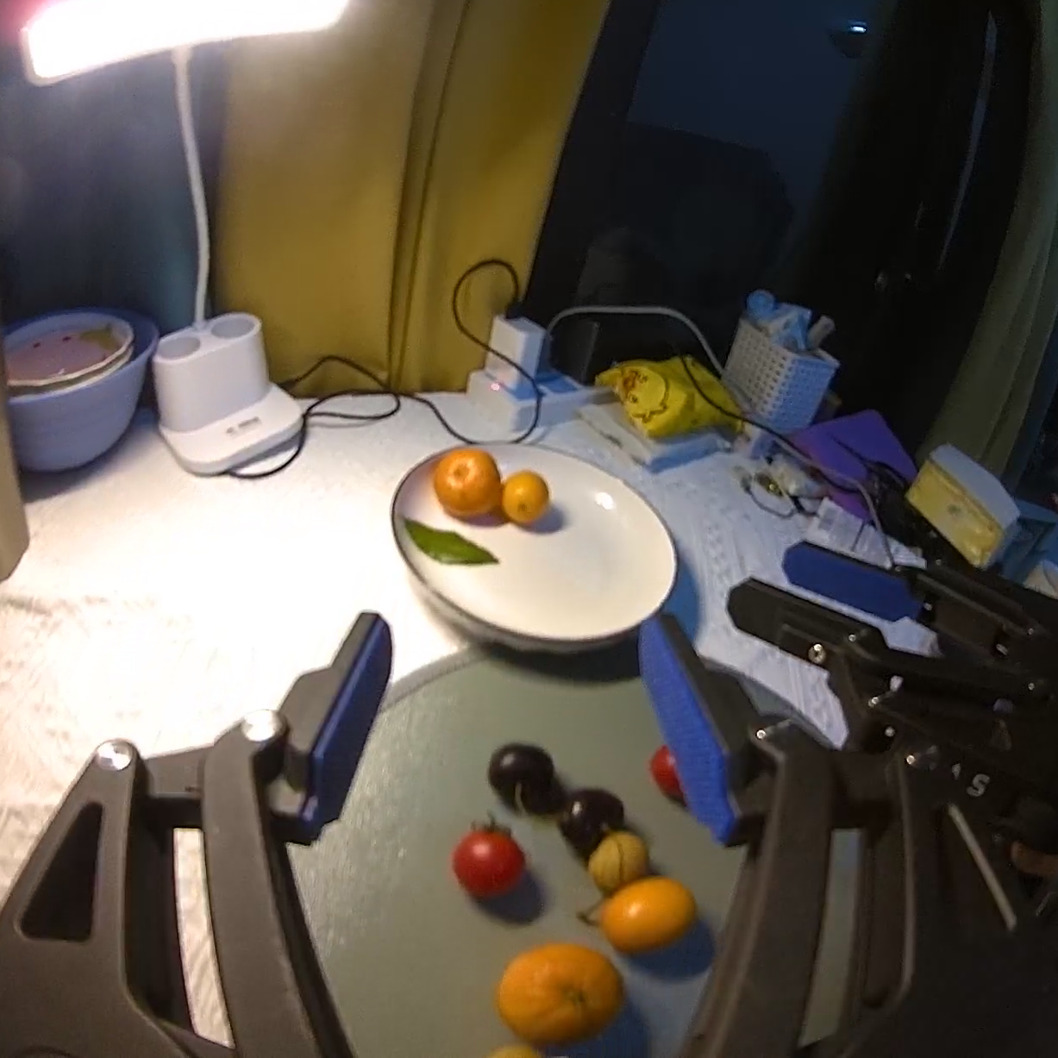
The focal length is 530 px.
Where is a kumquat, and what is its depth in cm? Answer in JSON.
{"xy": [524, 497], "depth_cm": 33.3}
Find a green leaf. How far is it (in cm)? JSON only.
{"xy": [449, 544], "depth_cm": 32.1}
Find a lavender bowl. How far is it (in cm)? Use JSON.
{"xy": [70, 403], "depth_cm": 23.3}
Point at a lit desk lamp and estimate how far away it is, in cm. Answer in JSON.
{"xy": [225, 421], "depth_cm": 35.2}
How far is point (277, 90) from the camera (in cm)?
24.7
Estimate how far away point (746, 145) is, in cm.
52.8
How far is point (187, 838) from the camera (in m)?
0.15
